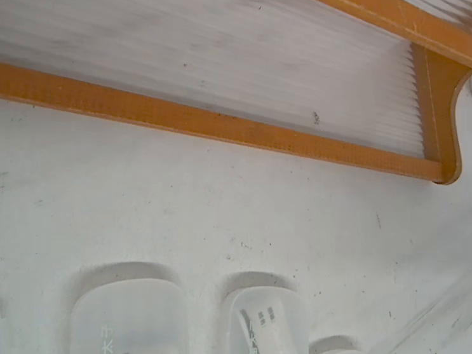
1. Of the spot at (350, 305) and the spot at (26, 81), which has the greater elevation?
the spot at (26, 81)
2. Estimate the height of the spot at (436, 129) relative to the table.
about 1.9 cm
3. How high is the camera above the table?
about 30.3 cm
